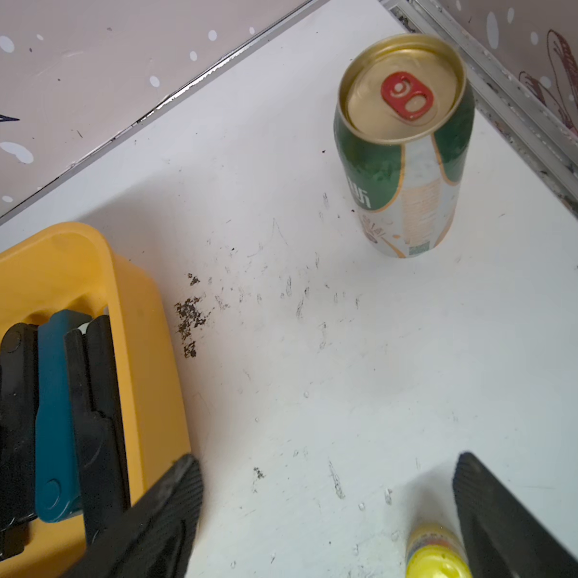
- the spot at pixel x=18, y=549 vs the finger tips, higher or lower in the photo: Lower.
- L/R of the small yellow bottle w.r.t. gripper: Right.
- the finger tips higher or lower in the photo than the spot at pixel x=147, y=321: Lower.
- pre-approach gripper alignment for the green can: Right by 3 cm; up by 8 cm.
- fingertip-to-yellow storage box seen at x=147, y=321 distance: 18 cm.
